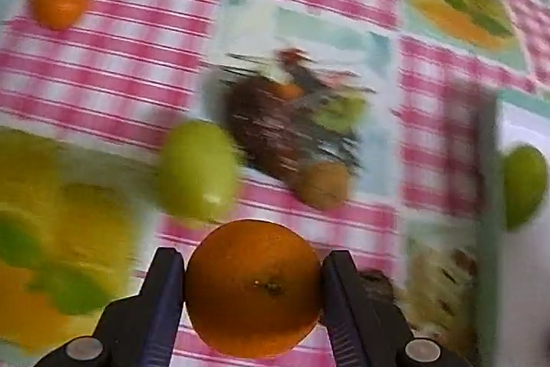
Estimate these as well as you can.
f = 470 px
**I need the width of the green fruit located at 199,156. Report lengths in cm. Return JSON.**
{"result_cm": 3.6}

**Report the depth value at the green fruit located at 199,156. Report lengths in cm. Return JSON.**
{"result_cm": 19.9}

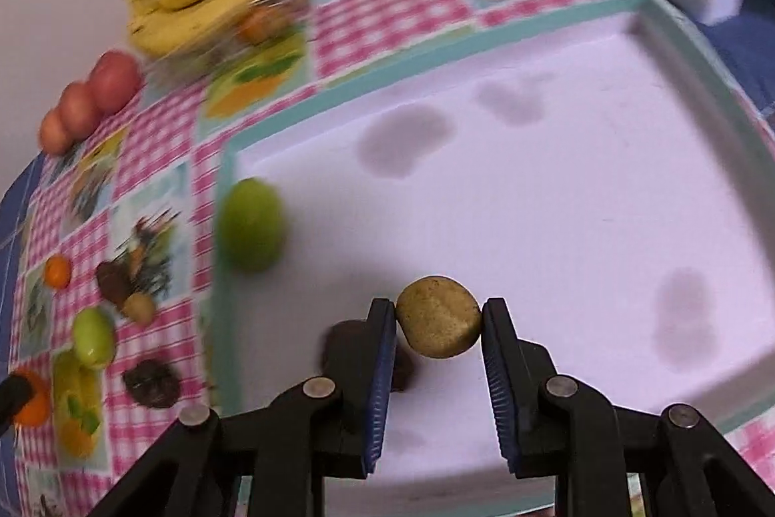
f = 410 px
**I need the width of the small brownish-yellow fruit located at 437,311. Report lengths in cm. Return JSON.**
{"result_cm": 2.3}

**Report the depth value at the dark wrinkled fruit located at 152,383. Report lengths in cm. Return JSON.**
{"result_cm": 18.1}

